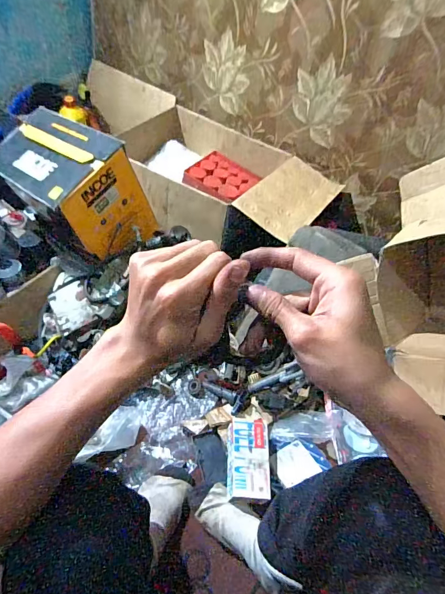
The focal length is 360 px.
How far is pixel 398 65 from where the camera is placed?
2.865ft

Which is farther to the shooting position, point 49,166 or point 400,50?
point 400,50

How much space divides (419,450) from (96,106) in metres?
1.386

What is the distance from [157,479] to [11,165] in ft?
2.418

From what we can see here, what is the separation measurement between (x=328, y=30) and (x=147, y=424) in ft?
3.145

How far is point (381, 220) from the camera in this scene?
1001mm

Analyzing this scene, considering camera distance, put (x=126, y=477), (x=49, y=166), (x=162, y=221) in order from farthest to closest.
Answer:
(x=162, y=221) > (x=49, y=166) > (x=126, y=477)

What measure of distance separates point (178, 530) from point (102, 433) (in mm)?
237

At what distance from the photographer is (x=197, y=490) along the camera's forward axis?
0.669 meters

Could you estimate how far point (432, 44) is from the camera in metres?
0.829

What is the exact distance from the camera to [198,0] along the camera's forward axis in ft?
3.460

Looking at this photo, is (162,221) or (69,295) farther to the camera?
(162,221)

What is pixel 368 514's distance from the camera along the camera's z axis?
17.67 inches

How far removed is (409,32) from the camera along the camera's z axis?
2.757ft

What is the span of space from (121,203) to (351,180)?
1.948 ft

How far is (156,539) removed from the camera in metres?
0.574

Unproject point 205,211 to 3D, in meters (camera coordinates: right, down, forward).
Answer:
(-0.045, -0.190, 0.886)

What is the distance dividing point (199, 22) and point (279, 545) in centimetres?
123.6

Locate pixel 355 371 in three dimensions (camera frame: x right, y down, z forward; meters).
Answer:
(0.087, 0.052, 0.244)

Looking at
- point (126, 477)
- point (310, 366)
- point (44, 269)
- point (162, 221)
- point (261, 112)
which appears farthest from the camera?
point (261, 112)

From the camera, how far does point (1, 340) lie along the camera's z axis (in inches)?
29.02

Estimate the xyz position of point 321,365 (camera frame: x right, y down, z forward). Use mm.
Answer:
(67, 49, 249)
